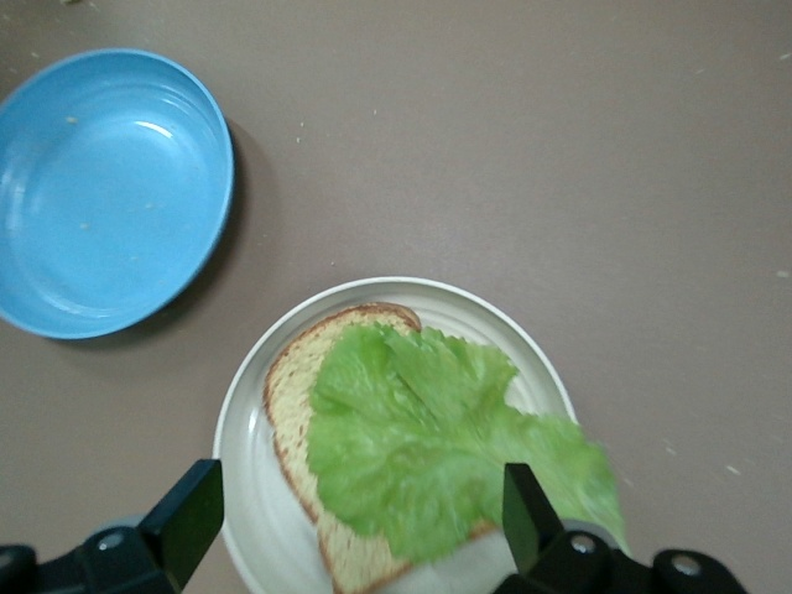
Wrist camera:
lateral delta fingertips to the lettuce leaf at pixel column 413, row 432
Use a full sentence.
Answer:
The left/right displacement of the lettuce leaf relative to the tool tip is 1.9 centimeters right.
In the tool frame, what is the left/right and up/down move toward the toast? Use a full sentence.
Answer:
To center the toast on the tool axis, the gripper moves 0.8 centimeters left and 8.9 centimeters down.
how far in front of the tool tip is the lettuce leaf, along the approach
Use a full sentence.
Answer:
Along the gripper's pointing direction, the lettuce leaf lies ahead of the fingertips by 8.1 centimeters.
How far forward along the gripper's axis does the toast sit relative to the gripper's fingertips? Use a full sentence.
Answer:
The toast lies ahead of the gripper tips, along the gripper axis, by 7.7 centimeters.
